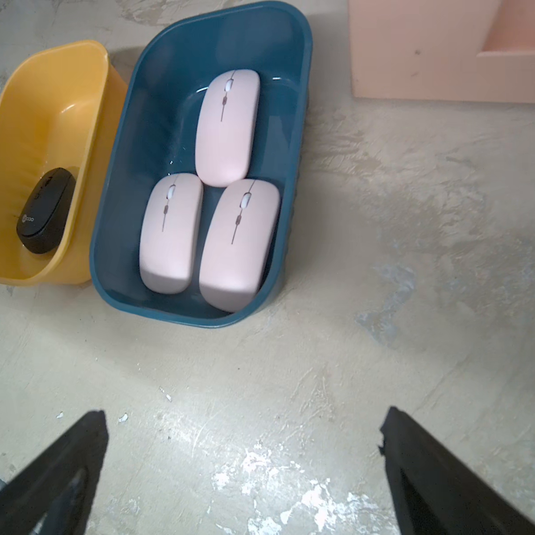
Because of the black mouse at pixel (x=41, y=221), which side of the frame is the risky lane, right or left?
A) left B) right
A
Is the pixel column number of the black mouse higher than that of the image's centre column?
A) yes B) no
B
